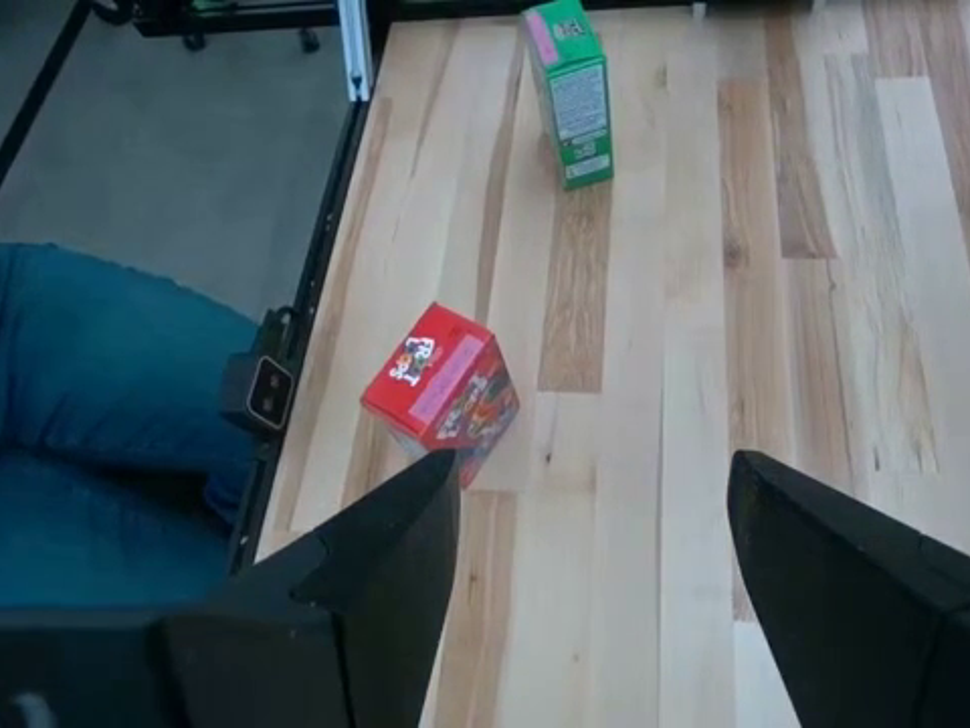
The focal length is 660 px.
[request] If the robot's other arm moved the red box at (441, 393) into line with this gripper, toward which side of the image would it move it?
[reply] right
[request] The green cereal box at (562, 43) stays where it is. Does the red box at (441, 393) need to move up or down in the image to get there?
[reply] up
